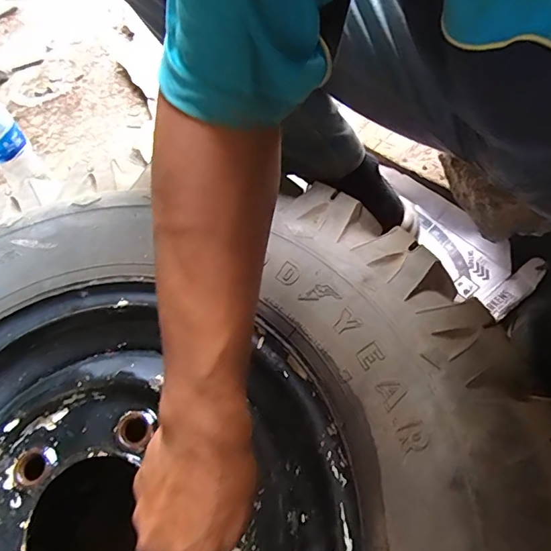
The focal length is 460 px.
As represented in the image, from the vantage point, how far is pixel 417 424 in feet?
1.195

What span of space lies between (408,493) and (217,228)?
9.49 inches

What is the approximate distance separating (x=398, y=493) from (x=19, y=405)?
1.131ft

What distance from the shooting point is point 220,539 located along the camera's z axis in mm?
299

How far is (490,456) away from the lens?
0.350m

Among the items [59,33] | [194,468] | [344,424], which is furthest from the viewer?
[59,33]

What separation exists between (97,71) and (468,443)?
37.61 inches

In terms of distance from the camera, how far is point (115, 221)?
48.7 centimetres

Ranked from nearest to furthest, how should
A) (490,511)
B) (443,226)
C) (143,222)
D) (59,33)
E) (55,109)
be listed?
(490,511) → (143,222) → (443,226) → (55,109) → (59,33)

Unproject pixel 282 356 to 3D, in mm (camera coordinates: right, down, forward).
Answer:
(6, 74, 432)

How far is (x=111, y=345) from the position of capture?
50.2cm

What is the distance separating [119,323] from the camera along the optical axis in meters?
0.492

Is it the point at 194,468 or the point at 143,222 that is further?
the point at 143,222

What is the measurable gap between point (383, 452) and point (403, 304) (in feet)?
0.414

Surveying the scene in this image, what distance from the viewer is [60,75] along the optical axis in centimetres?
95.1

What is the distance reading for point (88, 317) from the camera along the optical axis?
49.0cm

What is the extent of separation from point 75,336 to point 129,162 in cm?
42.6

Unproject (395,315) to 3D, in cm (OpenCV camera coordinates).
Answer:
(10.5, 3.4, 41.0)

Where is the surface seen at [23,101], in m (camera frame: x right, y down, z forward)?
(-0.509, -0.351, 0.922)

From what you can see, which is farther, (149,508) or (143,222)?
(143,222)

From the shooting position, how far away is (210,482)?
0.292m

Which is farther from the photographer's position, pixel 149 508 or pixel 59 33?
pixel 59 33

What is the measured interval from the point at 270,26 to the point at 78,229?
1.059ft
